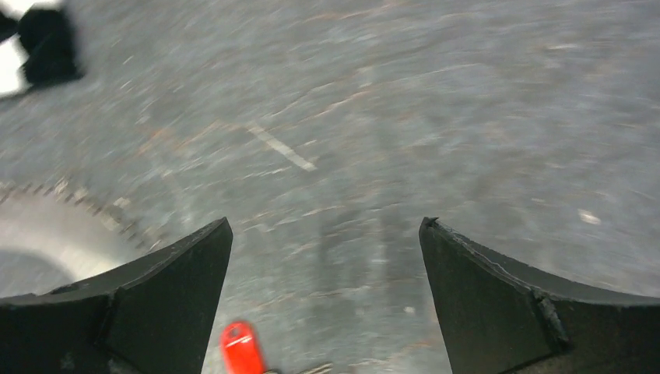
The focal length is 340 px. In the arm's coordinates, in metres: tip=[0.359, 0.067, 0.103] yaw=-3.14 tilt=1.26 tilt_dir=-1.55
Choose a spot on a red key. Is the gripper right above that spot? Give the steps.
Red key: pixel (239, 344)
Spot straight below the gripper: (333, 259)
Offset right in the picture ≈ -0.062 m
Offset up in the picture ≈ -0.056 m
Picture right, in the arm's axes = (cos(yaw), sin(yaw)) = (cos(-3.14), sin(-3.14)) = (-1.000, -0.002)
Picture up, in the arm's axes = (-sin(yaw), cos(yaw)) = (0.002, -1.000)
Move = offset right · picture right + offset up · picture up = -0.062 · (-1.000, -0.002) + (-0.056) · (0.002, -1.000) = (0.062, 0.056) m
New position = tip + move = (0.359, 0.067) + (0.062, 0.056) = (0.421, 0.123) m
Distance to move = √(0.062² + 0.056²) = 0.084 m
Lined up (within 0.02 m)? 0.084 ≥ 0.02, so no
